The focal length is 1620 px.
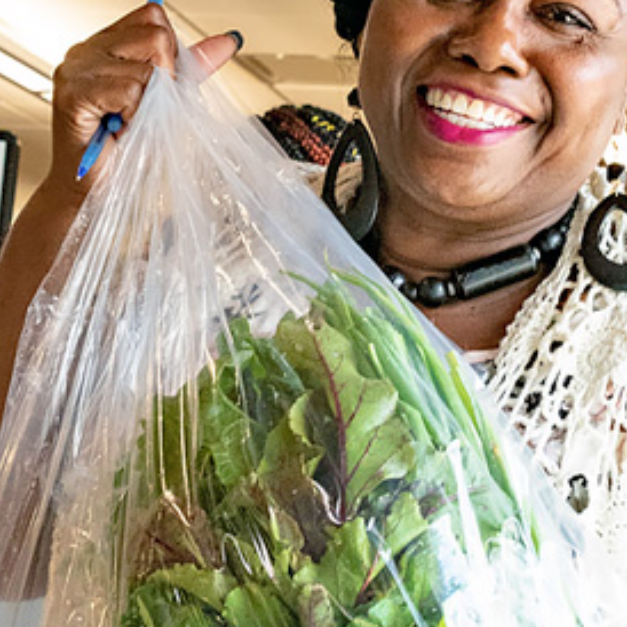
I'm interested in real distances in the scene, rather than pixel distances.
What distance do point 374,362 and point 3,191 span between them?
8.73 ft

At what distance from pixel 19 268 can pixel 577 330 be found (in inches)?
13.3

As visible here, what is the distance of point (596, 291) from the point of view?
3.27 feet

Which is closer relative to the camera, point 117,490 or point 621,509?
point 117,490

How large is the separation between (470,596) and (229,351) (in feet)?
0.58

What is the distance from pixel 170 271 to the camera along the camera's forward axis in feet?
2.81

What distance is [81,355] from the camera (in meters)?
0.85

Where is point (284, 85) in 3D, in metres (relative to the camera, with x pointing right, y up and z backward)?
(-0.12, 0.94, -6.86)

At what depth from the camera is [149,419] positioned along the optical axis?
0.76 metres

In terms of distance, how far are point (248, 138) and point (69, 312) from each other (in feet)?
0.48

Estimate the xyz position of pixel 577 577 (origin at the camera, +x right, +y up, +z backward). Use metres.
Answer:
(0.12, -0.12, -0.74)

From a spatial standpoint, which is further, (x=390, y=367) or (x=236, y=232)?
(x=236, y=232)

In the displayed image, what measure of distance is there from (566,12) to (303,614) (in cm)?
50

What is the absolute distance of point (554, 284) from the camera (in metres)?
1.02

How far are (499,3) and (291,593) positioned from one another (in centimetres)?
48

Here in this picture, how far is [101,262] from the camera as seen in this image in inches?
34.2

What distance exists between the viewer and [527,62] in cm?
99

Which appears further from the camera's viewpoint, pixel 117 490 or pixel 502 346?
pixel 502 346

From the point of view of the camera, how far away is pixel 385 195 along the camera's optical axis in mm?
1073

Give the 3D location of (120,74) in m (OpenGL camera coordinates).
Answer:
(-0.11, 0.13, -0.90)

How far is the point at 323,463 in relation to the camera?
2.13ft
